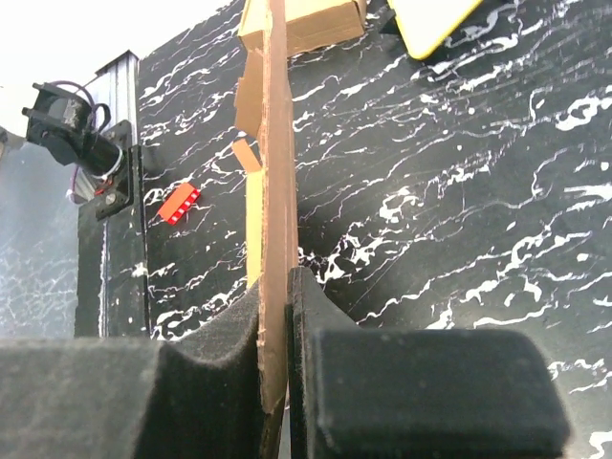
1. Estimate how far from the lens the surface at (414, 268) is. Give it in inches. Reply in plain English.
Somewhere near 14.2 inches.
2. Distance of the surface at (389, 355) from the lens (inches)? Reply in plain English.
Around 1.3 inches.
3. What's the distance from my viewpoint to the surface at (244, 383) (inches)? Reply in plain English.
About 2.9 inches from the camera.
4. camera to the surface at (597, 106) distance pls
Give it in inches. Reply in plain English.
Roughly 14.0 inches.
